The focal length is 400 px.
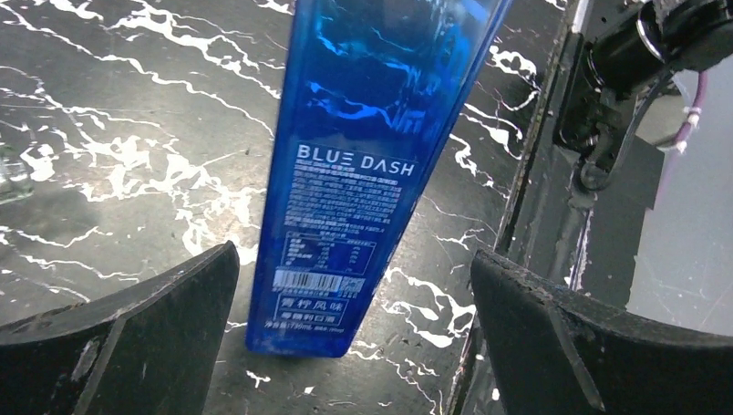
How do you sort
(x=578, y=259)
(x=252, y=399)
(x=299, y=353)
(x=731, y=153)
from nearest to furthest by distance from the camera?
(x=299, y=353)
(x=252, y=399)
(x=578, y=259)
(x=731, y=153)

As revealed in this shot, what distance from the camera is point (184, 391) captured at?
10.6 centimetres

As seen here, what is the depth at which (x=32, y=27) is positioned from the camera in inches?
10.44

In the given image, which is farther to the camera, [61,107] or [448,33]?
[61,107]

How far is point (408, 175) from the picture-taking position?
5.95 inches

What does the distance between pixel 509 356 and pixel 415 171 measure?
71 millimetres

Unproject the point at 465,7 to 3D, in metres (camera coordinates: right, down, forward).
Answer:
(0.029, -0.058, 0.114)

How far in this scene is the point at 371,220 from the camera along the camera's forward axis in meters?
0.165

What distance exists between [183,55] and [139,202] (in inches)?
4.49

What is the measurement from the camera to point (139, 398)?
0.084 meters

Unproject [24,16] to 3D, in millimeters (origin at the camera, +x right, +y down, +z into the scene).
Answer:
(-238, -132, 266)

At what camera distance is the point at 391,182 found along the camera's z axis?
15.3 cm

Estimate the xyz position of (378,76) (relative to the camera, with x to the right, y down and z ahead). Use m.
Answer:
(0.004, -0.041, 0.125)

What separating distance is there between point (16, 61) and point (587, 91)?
18.00 inches

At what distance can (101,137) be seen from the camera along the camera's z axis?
0.261 metres

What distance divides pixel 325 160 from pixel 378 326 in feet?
0.561

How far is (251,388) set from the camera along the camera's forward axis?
9.89 inches

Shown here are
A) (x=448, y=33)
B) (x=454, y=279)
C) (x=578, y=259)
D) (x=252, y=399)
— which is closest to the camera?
(x=448, y=33)

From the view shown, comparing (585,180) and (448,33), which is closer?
(448,33)

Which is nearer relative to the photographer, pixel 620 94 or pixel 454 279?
pixel 454 279

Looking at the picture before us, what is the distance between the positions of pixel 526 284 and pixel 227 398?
0.217 meters

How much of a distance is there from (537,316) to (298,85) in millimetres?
95

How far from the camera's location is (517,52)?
0.369m
